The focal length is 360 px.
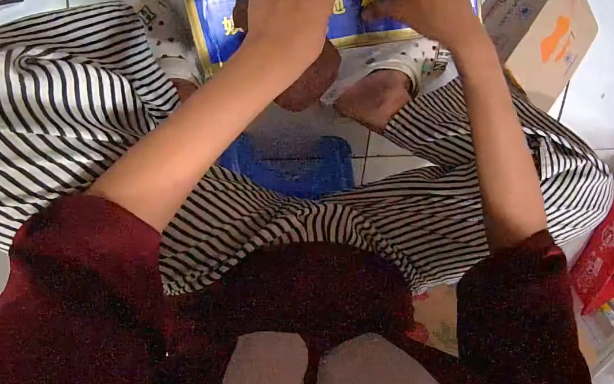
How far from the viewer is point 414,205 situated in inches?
15.57

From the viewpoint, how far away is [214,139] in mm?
221

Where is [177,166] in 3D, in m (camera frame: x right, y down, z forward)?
(-0.080, -0.015, 0.211)

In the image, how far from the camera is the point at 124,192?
198mm

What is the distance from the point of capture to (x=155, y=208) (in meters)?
0.212

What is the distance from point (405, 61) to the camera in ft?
1.548

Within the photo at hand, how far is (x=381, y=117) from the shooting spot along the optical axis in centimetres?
46.0

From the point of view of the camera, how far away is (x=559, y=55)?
0.430 meters

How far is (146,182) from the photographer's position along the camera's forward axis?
0.666 feet

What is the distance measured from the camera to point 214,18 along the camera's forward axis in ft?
0.971
